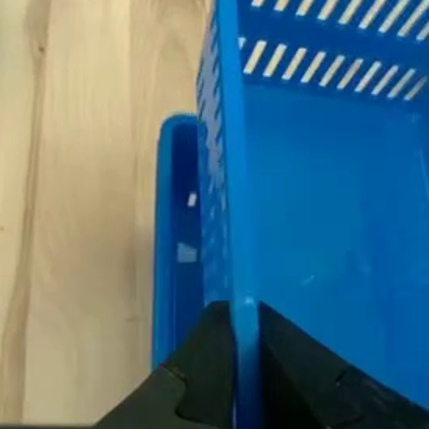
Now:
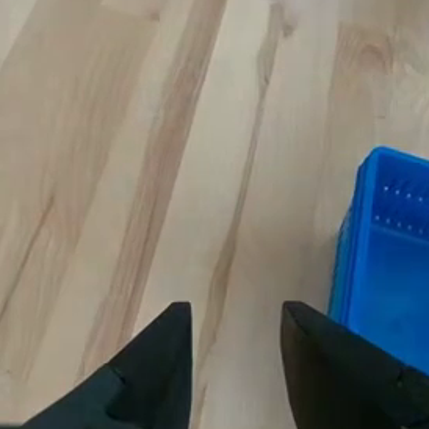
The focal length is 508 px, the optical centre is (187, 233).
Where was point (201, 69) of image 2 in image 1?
out of view
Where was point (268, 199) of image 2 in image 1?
[67, 214]
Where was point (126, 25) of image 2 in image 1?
out of view
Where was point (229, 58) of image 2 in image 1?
out of view
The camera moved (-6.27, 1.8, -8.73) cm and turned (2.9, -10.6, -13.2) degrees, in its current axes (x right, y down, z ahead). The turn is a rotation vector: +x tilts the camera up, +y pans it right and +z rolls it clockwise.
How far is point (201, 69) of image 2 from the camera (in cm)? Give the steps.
In image 1: out of view, so can't triangulate
Depth by eye ≈ 37.4 cm
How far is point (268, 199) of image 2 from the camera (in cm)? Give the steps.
In image 1: (67, 214)
Lens distortion: small
Without the rotation = (67, 214) rotated by (-2.9, 10.6, 13.2) degrees = (167, 224)
Disparity in x = 167 − 268 = -101 px
Pixels from centre = 167 − 187 = -20 px
Depth = (focal length × move right − pixels from centre × move ahead) ÷ disparity = (508 × (-6.27) − (-20) × (-8.73)) ÷ (-101) = (-3185.16 − 174.6) ÷ (-101) = -3359.76 ÷ (-101) = 33.3 cm
